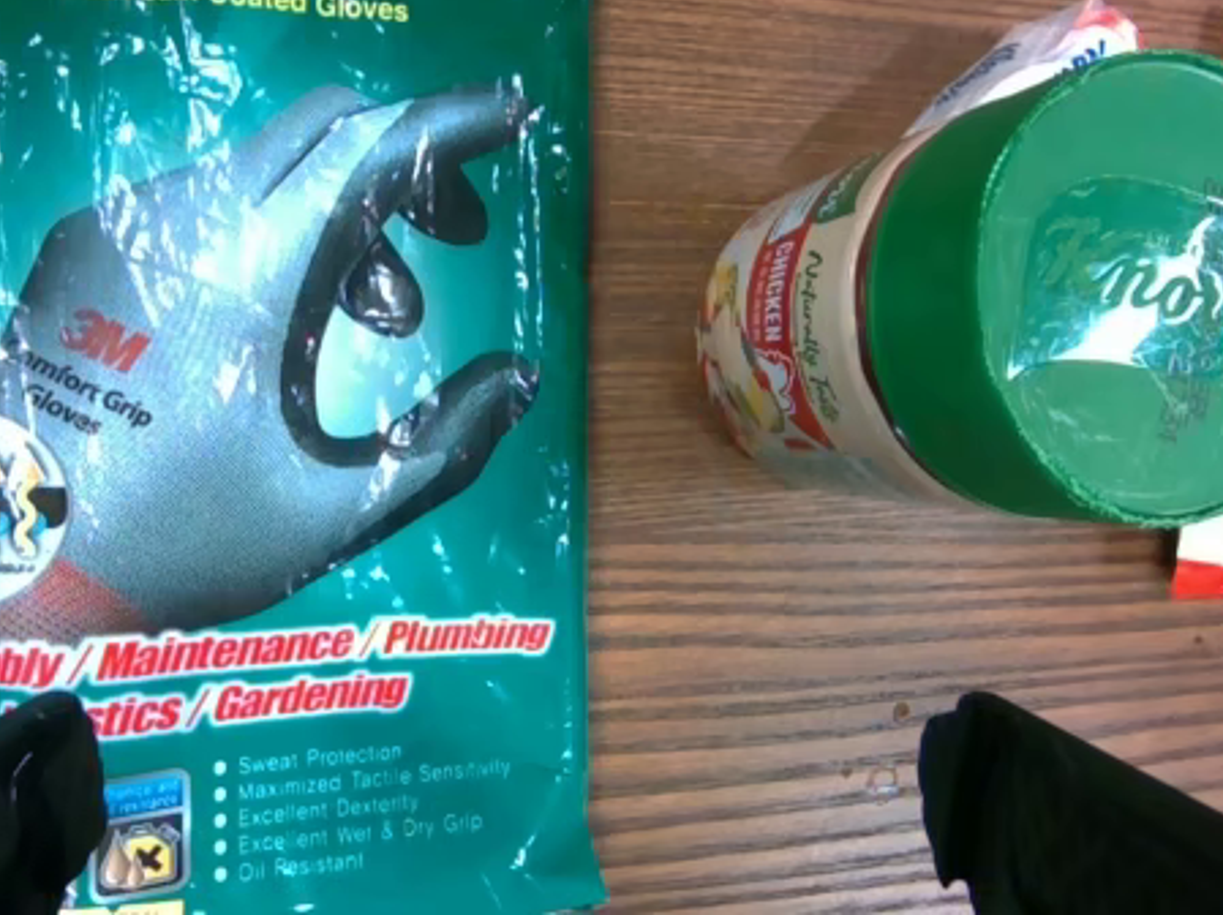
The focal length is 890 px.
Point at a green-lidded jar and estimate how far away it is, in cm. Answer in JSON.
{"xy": [1082, 260], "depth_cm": 11.8}
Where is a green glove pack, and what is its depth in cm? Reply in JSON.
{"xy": [211, 151], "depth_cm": 15.5}
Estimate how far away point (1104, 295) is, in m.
0.12
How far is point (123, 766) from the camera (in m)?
0.15
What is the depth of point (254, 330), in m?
0.16
